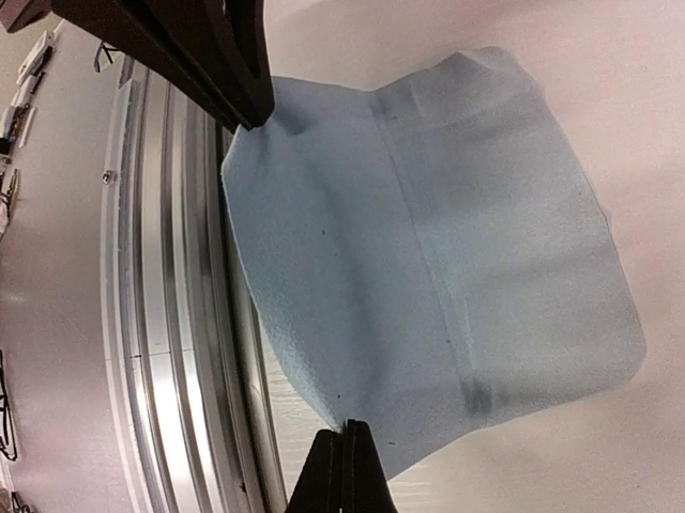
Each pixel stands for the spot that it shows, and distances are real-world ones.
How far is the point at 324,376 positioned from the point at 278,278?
0.030 m

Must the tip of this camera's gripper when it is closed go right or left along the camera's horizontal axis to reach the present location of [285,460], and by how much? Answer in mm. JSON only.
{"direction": "left", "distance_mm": 22}

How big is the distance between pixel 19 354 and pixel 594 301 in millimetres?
505

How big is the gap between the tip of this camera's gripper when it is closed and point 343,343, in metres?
0.030

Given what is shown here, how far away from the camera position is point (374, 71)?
154 millimetres

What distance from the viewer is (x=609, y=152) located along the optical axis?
105 mm

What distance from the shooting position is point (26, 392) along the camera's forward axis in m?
0.293

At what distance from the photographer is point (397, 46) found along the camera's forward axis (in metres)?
0.150

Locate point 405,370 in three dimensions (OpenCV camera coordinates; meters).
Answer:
(0.023, 0.036, 0.113)

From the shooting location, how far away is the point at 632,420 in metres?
0.089

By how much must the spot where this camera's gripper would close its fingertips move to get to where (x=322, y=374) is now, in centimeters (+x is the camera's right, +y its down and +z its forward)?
(-0.3, -2.0, 0.5)

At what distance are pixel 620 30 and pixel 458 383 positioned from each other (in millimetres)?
162

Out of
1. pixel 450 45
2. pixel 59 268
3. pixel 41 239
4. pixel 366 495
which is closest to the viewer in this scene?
pixel 366 495

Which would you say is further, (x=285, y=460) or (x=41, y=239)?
(x=41, y=239)

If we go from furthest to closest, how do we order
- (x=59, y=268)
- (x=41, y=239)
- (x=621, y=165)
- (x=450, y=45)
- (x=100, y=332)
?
1. (x=41, y=239)
2. (x=59, y=268)
3. (x=100, y=332)
4. (x=450, y=45)
5. (x=621, y=165)

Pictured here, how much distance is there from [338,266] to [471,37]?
11.7 centimetres

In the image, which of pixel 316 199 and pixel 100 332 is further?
pixel 100 332

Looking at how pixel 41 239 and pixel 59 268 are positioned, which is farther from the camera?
pixel 41 239

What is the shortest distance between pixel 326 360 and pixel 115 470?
8.19 inches

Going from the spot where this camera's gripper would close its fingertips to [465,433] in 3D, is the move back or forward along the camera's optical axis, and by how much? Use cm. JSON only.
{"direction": "forward", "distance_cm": 2.2}

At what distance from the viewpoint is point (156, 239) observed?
18.8cm

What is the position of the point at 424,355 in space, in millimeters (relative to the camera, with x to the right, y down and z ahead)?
(30, 33, 117)

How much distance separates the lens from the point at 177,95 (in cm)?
20.3

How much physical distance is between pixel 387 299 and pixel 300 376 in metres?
0.041

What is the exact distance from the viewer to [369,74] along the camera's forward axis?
0.155m

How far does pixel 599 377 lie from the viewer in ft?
0.321

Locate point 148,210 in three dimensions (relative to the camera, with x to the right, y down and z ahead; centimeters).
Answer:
(-10.9, -2.8, 19.6)
